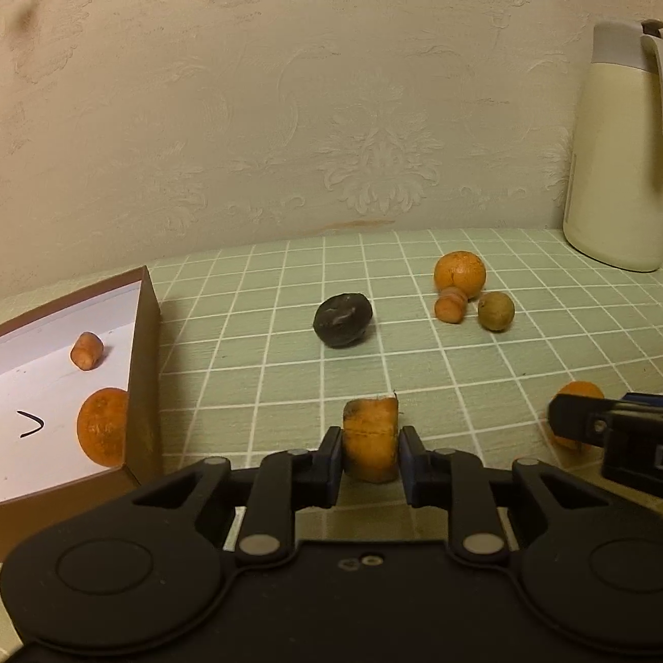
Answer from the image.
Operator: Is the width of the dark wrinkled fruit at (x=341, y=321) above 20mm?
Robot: Yes
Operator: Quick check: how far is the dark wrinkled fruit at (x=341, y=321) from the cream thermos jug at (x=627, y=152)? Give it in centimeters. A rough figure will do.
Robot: 31cm
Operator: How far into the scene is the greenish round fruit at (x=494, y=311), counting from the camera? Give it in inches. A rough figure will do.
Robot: 9in
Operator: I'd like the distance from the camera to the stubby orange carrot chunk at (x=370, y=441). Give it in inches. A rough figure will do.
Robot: 5in
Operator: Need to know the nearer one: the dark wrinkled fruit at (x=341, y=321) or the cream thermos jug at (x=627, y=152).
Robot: The dark wrinkled fruit
